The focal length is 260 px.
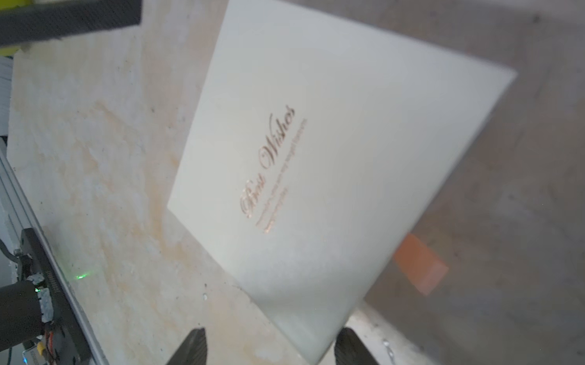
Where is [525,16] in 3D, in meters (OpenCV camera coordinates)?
(0.069, -0.047, 0.085)

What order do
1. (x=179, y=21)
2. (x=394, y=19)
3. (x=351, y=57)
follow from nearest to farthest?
(x=351, y=57) < (x=394, y=19) < (x=179, y=21)

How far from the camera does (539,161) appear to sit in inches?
3.38

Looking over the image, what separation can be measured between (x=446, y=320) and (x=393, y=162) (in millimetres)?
66

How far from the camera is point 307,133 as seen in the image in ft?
0.281

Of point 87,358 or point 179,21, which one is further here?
point 87,358

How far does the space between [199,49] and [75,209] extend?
9.21 inches

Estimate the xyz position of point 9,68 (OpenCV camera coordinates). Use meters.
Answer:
(-0.435, -0.165, 0.371)

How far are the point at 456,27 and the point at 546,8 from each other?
21 millimetres

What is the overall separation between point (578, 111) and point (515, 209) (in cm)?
3.0

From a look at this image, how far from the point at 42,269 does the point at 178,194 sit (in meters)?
0.325

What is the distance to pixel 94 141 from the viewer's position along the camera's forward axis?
0.235 meters

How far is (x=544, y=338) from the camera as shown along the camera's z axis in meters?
0.087

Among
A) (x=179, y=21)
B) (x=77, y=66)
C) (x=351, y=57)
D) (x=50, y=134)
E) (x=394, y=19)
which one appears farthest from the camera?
(x=50, y=134)

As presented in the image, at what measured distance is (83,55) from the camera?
9.30 inches

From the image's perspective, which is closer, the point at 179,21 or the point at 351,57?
the point at 351,57

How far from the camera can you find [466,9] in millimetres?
92

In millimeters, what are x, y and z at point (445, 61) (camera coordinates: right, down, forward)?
(36, -27, 65)

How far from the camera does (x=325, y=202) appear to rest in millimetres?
82

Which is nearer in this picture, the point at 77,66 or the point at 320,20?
the point at 320,20

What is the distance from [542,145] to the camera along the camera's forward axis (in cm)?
8.5

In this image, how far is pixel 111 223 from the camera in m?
0.227

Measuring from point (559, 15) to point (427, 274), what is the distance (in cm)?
8.3
